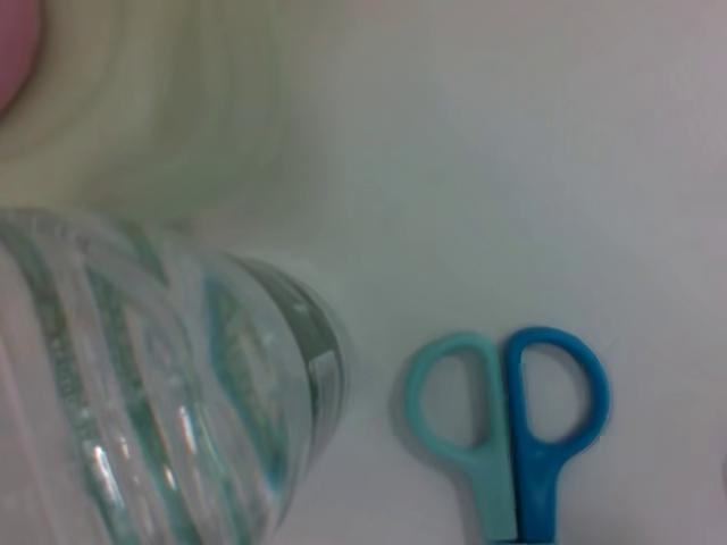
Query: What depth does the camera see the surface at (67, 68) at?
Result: 0.210 meters.
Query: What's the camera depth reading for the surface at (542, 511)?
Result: 0.189 meters.
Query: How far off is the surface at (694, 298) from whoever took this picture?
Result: 0.193 meters.
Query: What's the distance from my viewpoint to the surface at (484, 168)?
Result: 0.200 meters.
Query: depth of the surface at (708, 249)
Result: 0.194 meters.
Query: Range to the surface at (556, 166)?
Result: 0.198 meters.
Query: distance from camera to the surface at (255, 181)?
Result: 0.206 meters.
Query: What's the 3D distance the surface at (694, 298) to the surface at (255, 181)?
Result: 0.129 meters.
